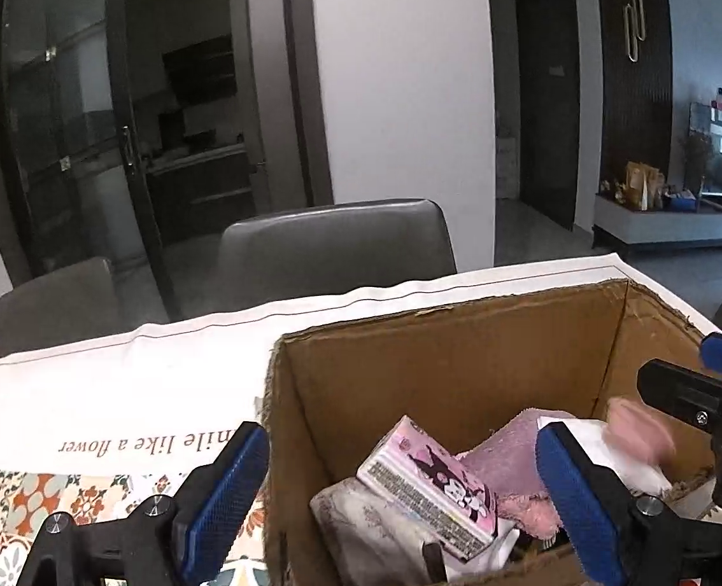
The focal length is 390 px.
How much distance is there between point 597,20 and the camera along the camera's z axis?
1.672m

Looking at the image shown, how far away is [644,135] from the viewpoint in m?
1.972

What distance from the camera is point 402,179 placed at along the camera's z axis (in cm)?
132.8

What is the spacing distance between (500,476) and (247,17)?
1.638m

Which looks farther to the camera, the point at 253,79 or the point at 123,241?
the point at 123,241

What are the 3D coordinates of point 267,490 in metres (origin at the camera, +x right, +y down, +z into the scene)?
(-0.035, 0.070, 0.125)

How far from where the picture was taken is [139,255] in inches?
58.89

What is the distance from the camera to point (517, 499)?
18.1 centimetres

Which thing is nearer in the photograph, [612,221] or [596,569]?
[596,569]

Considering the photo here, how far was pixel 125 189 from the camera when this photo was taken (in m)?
1.354

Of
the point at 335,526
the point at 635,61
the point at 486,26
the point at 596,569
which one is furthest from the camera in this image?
the point at 635,61

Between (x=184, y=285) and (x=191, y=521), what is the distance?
106.41 inches

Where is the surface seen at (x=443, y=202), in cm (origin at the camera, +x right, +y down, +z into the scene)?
(29.5, -33.5, 138.0)

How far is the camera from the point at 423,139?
4.153 ft

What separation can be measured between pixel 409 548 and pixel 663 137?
9.860ft

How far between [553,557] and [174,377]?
46.3 centimetres

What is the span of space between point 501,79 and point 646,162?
160.2 centimetres

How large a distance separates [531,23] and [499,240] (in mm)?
1945

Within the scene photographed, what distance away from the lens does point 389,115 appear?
1219 millimetres

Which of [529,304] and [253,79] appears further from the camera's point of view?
[253,79]

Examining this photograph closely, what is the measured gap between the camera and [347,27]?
1.066 metres

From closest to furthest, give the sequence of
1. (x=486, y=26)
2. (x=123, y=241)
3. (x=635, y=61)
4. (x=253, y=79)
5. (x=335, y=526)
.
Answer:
(x=335, y=526), (x=486, y=26), (x=253, y=79), (x=123, y=241), (x=635, y=61)

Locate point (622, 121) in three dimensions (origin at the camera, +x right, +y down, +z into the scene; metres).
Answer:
(1.634, -1.153, 1.936)
